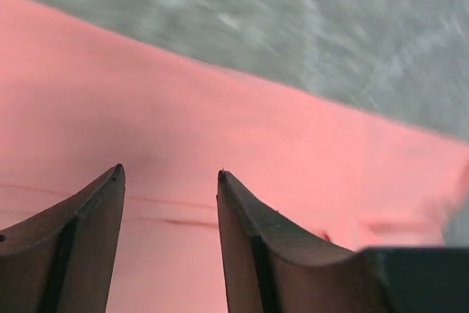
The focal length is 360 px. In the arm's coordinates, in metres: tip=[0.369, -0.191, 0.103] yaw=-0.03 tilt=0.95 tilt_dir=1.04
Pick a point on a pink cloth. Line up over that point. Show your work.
Pink cloth: at (23, 99)
Spot straight below the gripper: (99, 152)
Gap right in the image ≈ -0.043 m
Gap up in the image ≈ 0.032 m
Image right, in the arm's axes = (cos(yaw), sin(yaw)) = (cos(-0.03), sin(-0.03)) = (1.000, -0.030)
Image up, in the arm's axes = (-sin(yaw), cos(yaw)) = (0.030, 1.000)
Move = gap right × image right + gap up × image up = -0.043 × (1.000, -0.030) + 0.032 × (0.030, 1.000) = (-0.042, 0.033) m
New position = tip + move = (0.369, -0.191) + (-0.042, 0.033) = (0.327, -0.158) m
Distance to move = √((-0.042)² + 0.033²) = 0.053 m
Lined up already (within 0.02 m)? 0.053 ≥ 0.02, so no
